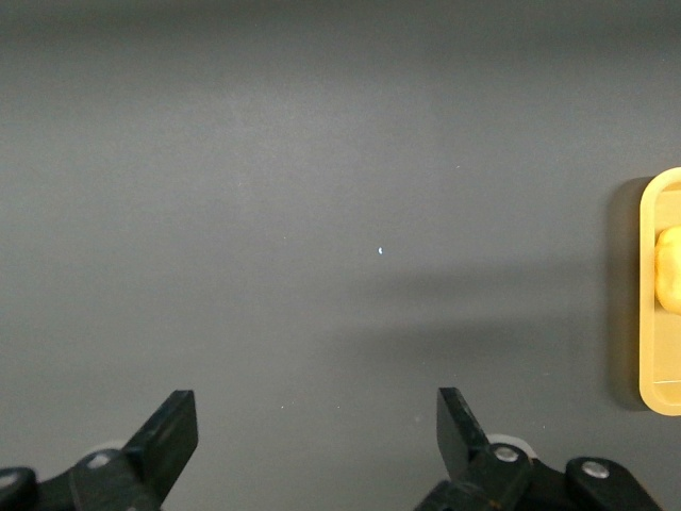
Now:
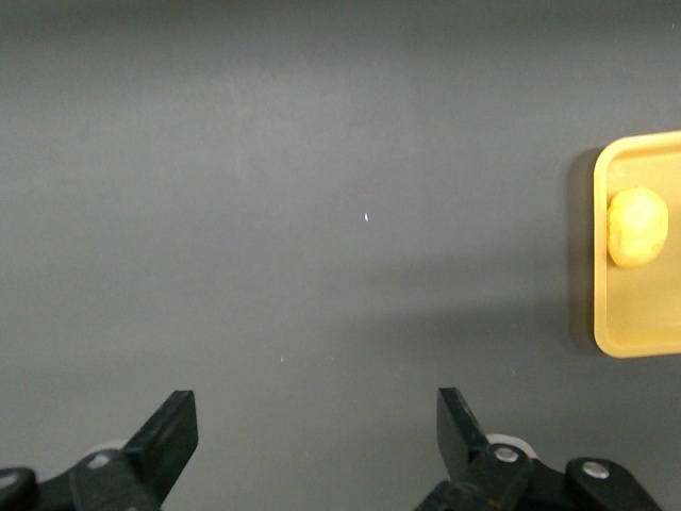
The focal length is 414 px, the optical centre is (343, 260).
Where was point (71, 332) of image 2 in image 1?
[50, 371]
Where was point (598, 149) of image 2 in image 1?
[646, 178]
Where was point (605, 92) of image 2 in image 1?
[653, 114]
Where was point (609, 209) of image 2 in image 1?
[657, 246]
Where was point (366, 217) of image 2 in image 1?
[380, 250]
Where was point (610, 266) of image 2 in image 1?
[658, 313]
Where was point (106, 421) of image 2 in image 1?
hidden
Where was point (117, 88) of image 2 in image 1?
[108, 105]
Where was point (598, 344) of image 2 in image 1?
[643, 399]
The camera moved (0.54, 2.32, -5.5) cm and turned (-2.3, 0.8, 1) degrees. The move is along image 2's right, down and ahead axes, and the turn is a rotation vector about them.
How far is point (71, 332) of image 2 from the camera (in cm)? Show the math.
Same point in image 1: (50, 371)
Lens distortion: small
Corrected for the turn = (50, 371) rotated by (2.3, -0.8, -1) degrees = (46, 359)
Disparity in y = 359 - 332 = 27 px
Pixels from centre = 359 - 260 = 99 px
Depth = (focal length × move down - pixels from centre × move ahead) / disparity = (414 × 2.32 - 99 × (-5.5)) / 27 = (960.48 - (-544.5)) / 27 = 1504.98 / 27 = 55.7 cm
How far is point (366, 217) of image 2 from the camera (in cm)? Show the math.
Same point in image 1: (380, 250)
Lens distortion: small
Corrected for the turn = (380, 250) rotated by (2.3, -0.8, -1) degrees = (374, 233)
Disparity in y = 233 - 217 = 16 px
Pixels from centre = 233 - 260 = -27 px
Depth = (focal length × move down - pixels from centre × move ahead) / disparity = (414 × 2.32 - (-27) × (-5.5)) / 16 = (960.48 - 148.5) / 16 = 811.98 / 16 = 50.7 cm
